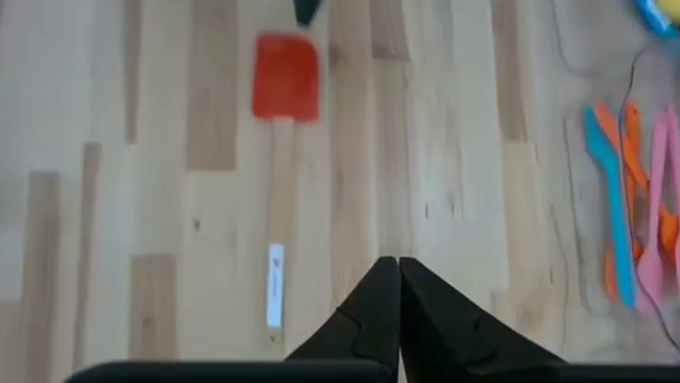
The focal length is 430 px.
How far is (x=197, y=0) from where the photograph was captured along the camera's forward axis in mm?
425

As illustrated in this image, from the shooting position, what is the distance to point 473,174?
1.403 feet

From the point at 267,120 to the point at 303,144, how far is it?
0.133 ft

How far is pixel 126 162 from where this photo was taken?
1.300 ft

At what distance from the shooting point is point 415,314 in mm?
78

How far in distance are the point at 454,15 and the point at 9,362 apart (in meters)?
0.518

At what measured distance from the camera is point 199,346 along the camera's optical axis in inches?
14.96

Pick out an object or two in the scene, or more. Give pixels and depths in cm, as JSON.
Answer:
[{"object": "spatula", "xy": [287, 77], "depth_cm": 42.2}]

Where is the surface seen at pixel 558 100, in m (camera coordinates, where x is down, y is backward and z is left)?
(-0.096, -0.449, -0.231)

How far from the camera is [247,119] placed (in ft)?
1.355

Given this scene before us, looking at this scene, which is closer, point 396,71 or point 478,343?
point 478,343

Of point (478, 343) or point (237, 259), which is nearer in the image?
point (478, 343)

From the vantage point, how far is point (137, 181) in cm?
39.5

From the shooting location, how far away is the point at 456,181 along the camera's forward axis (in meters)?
0.425

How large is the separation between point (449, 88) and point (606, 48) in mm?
188

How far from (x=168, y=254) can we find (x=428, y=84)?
296 millimetres

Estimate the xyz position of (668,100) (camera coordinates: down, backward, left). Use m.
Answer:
(-0.100, -0.460, -0.362)

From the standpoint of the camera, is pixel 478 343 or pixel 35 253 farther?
pixel 35 253
